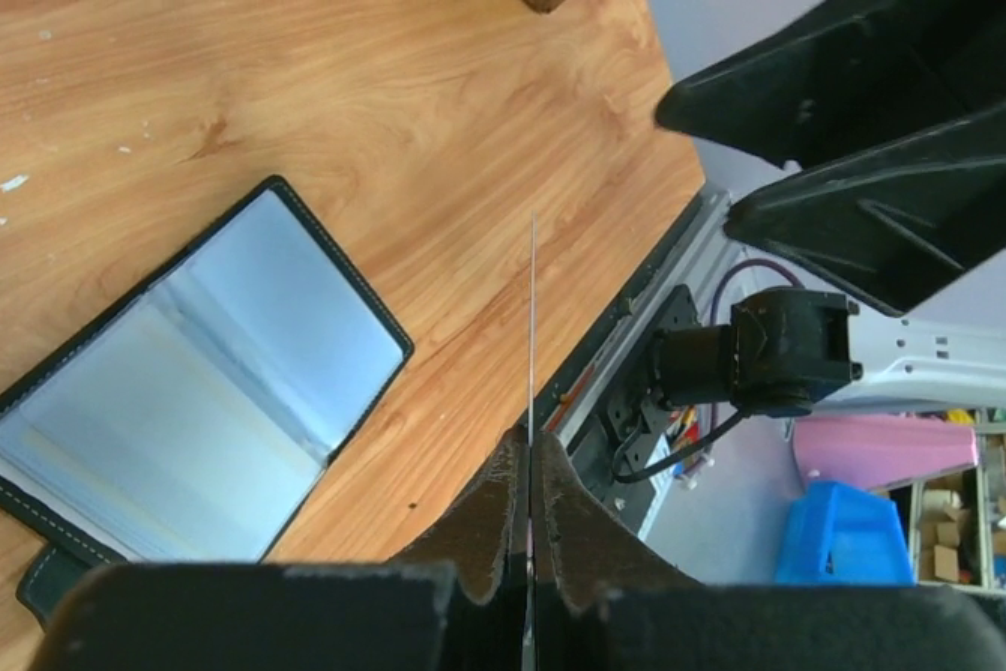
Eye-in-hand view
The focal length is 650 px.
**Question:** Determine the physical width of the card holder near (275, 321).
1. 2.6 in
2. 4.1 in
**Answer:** 2. 4.1 in

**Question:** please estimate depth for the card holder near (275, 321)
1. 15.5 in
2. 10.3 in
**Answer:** 2. 10.3 in

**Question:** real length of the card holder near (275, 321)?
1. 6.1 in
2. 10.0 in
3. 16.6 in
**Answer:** 1. 6.1 in

